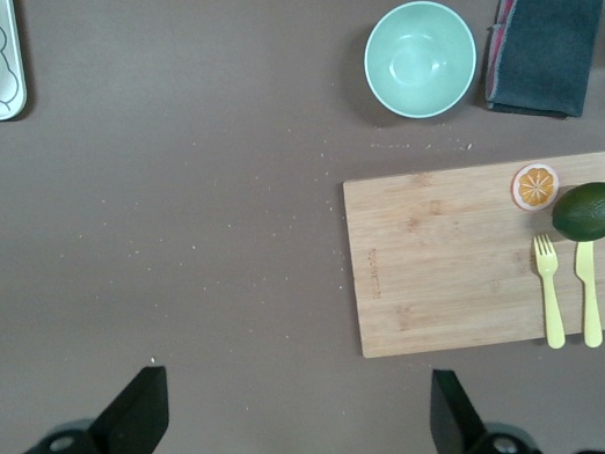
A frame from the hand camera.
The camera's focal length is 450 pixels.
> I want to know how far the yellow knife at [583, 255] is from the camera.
22.0 inches
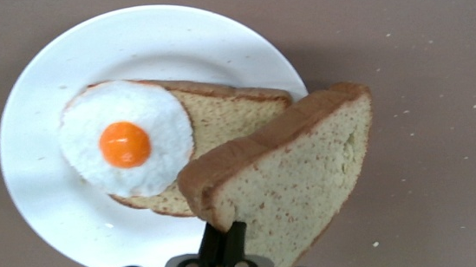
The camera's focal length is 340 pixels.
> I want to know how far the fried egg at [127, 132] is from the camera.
9.0 inches
